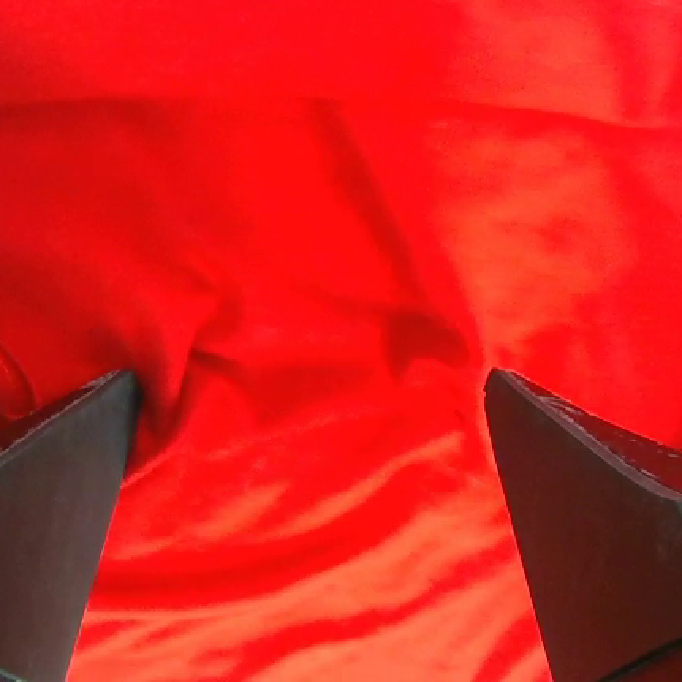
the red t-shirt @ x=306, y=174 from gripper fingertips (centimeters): 5
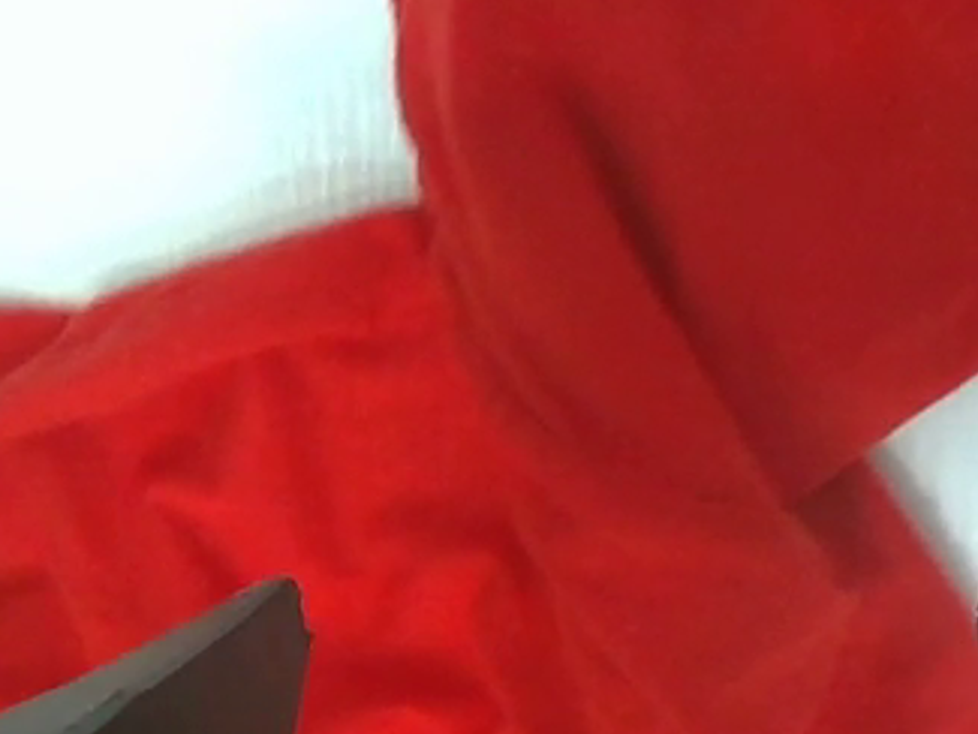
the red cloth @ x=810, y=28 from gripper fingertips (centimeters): 10
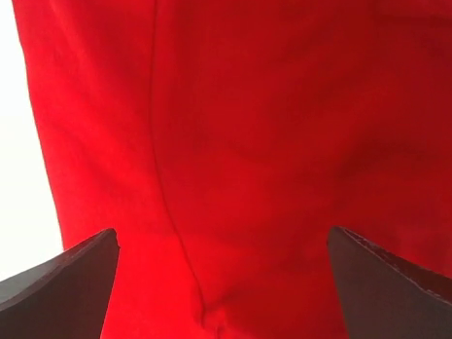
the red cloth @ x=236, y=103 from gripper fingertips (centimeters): 6
